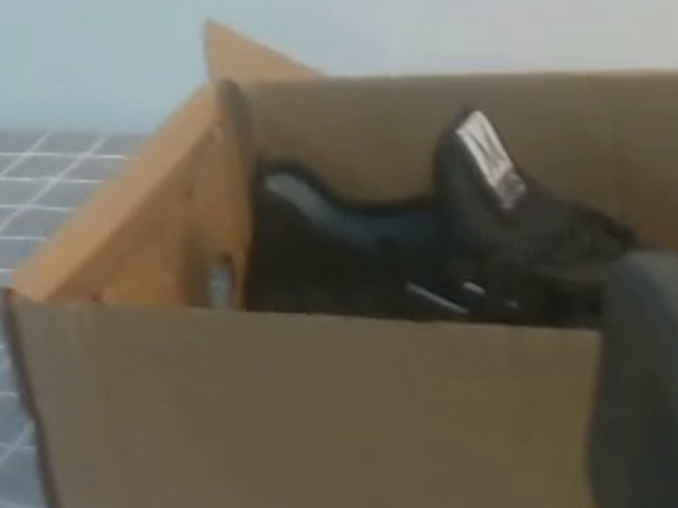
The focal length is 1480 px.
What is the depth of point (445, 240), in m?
0.607
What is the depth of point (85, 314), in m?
0.525
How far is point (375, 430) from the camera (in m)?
0.491
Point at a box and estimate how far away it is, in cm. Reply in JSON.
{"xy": [319, 459], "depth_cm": 50.7}
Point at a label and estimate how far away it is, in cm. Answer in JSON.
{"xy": [479, 136], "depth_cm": 61.7}
